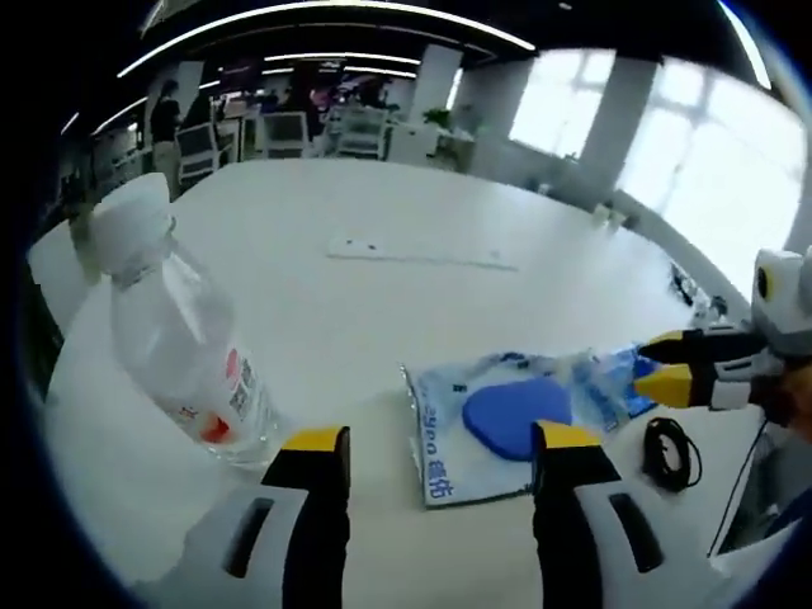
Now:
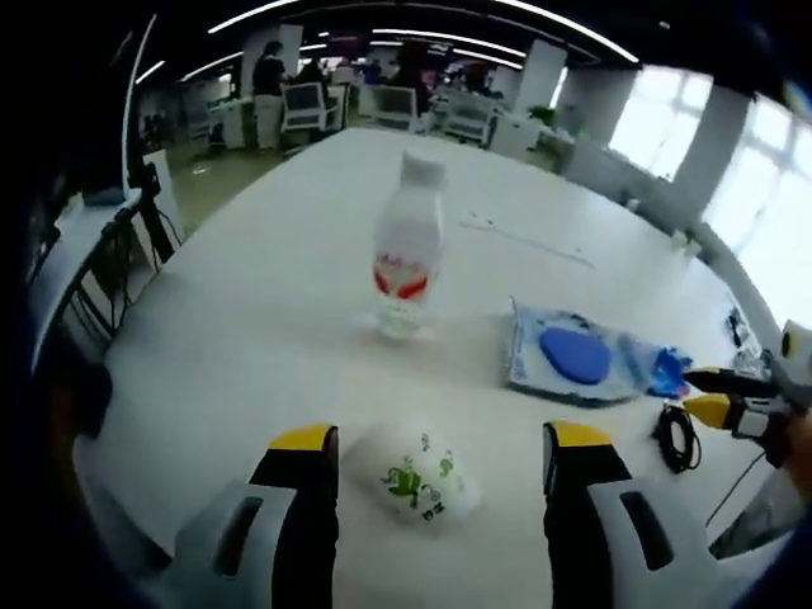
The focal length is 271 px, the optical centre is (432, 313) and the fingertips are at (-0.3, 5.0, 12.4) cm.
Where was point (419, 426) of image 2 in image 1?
out of view
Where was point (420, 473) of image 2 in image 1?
out of view
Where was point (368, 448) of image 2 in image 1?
out of view
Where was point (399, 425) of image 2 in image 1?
out of view
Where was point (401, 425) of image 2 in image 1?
out of view
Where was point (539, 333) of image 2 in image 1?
[461, 404]
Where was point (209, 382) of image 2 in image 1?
out of view
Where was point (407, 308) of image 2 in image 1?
[234, 449]
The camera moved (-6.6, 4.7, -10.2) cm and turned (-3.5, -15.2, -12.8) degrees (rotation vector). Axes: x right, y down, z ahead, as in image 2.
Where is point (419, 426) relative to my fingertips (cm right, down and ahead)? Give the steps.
In image 1: out of view, so can't triangulate
Depth by eye ~ 16.0 cm
Right of the camera ~ -0.8 cm
Down from the camera ~ 7.2 cm
From the fingertips = (right, down, depth) - fingertips = (-0.8, 7.2, 16.0) - (-0.3, 5.0, 12.4) = (-0.5, 2.2, 3.6) cm
Between the fingers? no
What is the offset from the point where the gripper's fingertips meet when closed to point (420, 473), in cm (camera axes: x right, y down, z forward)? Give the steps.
In image 1: out of view, so can't triangulate
Depth by eye ~ 14.1 cm
Right of the camera ~ -0.7 cm
Down from the camera ~ 9.6 cm
From the fingertips = (right, down, depth) - fingertips = (-0.7, 9.6, 14.1) - (-0.3, 5.0, 12.4) = (-0.4, 4.6, 1.7) cm
Between the fingers? no
